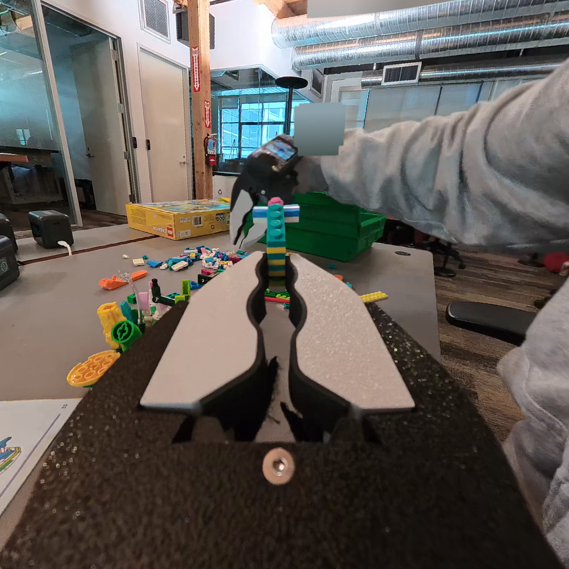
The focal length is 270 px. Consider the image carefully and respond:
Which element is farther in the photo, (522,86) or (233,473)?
(522,86)

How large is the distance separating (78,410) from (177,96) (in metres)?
5.77

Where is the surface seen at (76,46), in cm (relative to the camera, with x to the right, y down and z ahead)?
(-262.0, -299.0, 325.9)

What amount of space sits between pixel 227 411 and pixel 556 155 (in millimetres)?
348

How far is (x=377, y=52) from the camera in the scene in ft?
14.16

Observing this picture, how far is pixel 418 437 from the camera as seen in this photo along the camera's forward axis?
6.0cm

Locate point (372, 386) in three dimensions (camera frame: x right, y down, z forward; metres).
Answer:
(0.021, 0.025, 0.069)

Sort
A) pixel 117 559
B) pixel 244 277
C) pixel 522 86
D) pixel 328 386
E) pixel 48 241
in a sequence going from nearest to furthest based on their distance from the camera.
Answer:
pixel 117 559 < pixel 328 386 < pixel 244 277 < pixel 522 86 < pixel 48 241

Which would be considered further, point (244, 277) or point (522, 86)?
point (522, 86)

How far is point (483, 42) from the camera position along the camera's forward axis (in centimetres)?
386.2

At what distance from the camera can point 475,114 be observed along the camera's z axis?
0.33m

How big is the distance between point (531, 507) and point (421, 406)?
9.06 inches

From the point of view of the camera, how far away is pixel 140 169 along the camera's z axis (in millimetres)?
4172

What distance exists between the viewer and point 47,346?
24.3cm

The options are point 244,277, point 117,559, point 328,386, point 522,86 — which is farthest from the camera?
point 522,86

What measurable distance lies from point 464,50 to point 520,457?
5.80 m

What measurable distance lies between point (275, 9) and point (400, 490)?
595.1 cm

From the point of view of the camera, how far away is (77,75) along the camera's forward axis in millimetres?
3732

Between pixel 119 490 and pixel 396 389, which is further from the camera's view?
pixel 396 389

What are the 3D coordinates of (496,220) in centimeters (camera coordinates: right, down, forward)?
(24.2, -7.4, 31.9)

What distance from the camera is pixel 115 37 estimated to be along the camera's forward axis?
3.46 meters

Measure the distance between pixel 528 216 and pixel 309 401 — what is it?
0.34 metres

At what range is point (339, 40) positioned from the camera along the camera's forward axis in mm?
4137
